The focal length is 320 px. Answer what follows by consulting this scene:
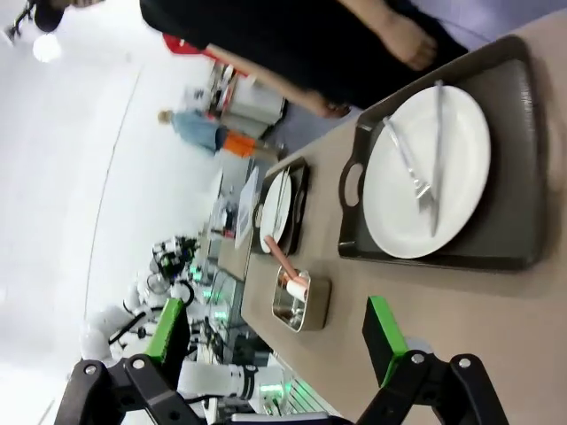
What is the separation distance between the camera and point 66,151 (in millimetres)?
3761

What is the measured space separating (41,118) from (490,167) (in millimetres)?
5120

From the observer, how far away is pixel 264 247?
1031mm

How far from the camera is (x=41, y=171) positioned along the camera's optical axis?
3.564 m

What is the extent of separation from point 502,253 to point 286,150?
4.079 meters

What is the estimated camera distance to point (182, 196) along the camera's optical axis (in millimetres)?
4658

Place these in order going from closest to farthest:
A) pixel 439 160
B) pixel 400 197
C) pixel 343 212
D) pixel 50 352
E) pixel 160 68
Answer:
pixel 439 160, pixel 400 197, pixel 343 212, pixel 50 352, pixel 160 68

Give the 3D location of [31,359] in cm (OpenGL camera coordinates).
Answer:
(-378.0, -209.9, -336.9)

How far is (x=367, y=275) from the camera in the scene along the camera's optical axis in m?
0.536

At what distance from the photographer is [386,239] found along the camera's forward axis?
48.1cm

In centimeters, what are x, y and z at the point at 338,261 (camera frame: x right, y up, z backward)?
(10.7, -8.7, -63.3)

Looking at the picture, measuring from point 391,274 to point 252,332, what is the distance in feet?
6.258

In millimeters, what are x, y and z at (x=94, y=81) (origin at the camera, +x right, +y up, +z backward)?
(-2857, 2041, -3918)

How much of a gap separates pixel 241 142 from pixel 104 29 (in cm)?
260.2

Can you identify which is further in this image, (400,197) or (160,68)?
(160,68)

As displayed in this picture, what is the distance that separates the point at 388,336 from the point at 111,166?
4815mm

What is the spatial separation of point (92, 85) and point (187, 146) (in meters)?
1.814

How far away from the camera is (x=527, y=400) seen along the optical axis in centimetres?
21.5

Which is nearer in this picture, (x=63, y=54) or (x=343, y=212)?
(x=343, y=212)

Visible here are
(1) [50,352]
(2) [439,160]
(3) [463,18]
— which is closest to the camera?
(2) [439,160]

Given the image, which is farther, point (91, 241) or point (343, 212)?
point (91, 241)

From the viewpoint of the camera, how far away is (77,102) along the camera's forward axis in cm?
380.5

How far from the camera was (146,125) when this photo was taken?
439.0cm
